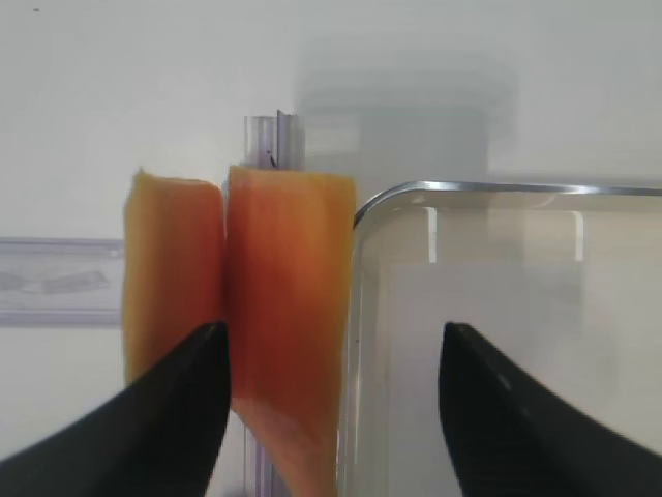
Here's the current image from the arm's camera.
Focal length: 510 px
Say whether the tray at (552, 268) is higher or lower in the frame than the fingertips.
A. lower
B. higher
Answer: B. higher
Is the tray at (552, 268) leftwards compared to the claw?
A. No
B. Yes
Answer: A. No
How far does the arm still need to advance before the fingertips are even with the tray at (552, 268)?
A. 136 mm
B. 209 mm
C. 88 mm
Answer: C. 88 mm
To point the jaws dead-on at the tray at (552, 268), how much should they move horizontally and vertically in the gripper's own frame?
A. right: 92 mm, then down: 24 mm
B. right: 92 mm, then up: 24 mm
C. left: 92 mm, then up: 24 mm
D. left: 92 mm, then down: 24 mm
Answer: A. right: 92 mm, then down: 24 mm
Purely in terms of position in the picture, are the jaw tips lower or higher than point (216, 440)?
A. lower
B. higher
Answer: B. higher
